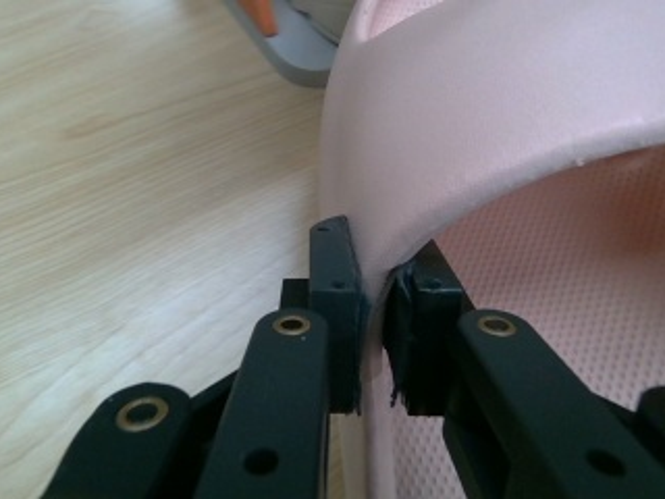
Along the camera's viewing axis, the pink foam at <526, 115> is 7.6cm out.
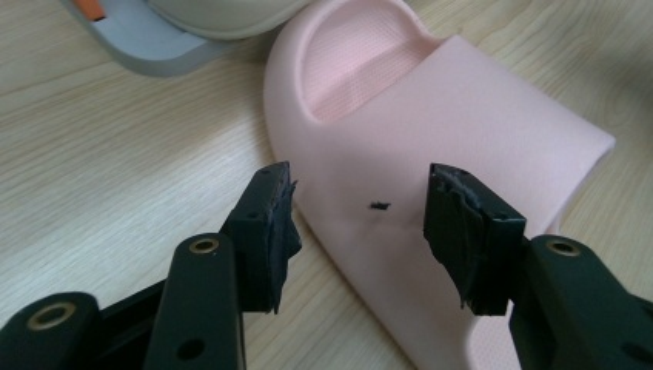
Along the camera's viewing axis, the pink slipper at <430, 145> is 12.0cm out.
